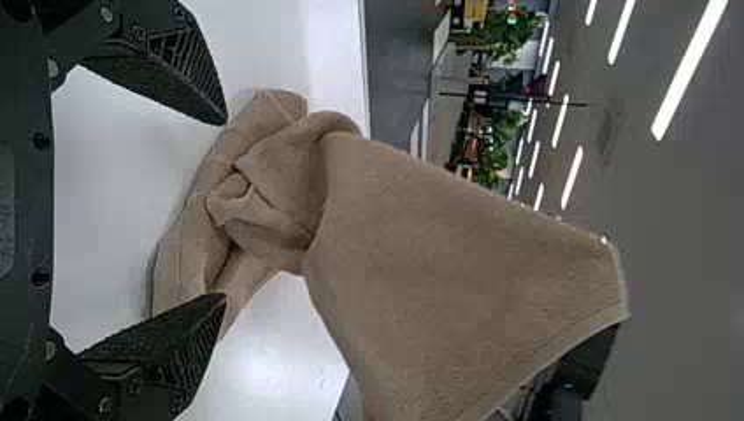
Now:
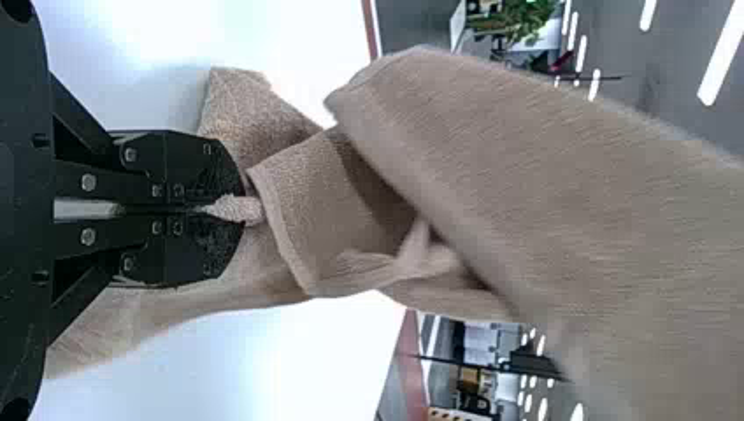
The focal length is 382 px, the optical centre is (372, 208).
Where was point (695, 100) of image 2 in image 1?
[648, 135]
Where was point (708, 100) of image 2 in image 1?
[658, 137]
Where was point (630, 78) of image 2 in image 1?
[595, 106]
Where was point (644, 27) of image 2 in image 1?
[611, 61]
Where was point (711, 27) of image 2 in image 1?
[665, 71]
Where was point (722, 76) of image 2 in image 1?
[670, 116]
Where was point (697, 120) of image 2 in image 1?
[647, 153]
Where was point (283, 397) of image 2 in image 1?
[274, 363]
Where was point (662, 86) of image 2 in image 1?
[621, 119]
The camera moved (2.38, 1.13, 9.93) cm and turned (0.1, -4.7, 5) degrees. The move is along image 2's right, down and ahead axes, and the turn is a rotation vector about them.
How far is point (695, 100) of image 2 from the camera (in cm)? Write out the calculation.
Same point in image 1: (648, 135)
Lens distortion: small
Corrected for the turn = (648, 135) rotated by (-0.1, 4.7, -5) degrees = (691, 104)
Disparity in x = 691 - 695 = -4 px, too small to triangulate
Estimated depth ≈ 362.4 cm
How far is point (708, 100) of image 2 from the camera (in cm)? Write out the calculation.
Same point in image 1: (658, 137)
Lens distortion: small
Corrected for the turn = (658, 137) rotated by (-0.1, 4.7, -5) degrees = (702, 105)
Disparity in x = 702 - 708 = -6 px, too small to triangulate
Estimated depth ≈ 337.1 cm
